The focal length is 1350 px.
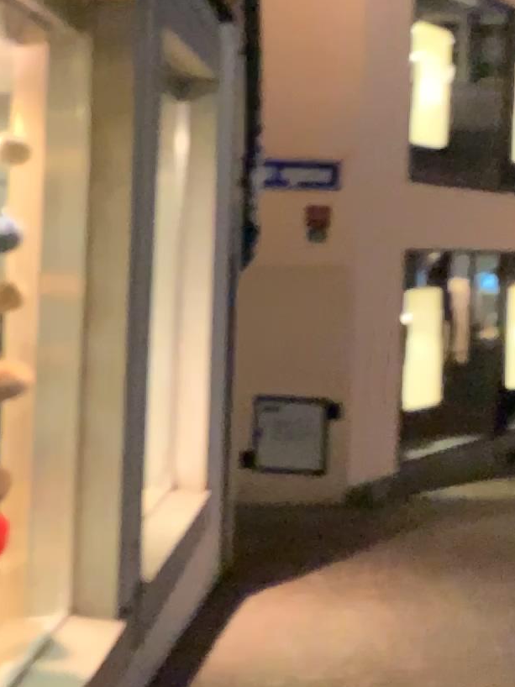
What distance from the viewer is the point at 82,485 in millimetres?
4366

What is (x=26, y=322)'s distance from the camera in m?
4.04

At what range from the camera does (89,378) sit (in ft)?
14.0

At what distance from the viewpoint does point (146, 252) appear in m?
4.20

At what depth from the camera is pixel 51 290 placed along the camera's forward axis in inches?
163

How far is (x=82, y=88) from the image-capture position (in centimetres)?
401

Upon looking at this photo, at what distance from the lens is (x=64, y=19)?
13.0 feet
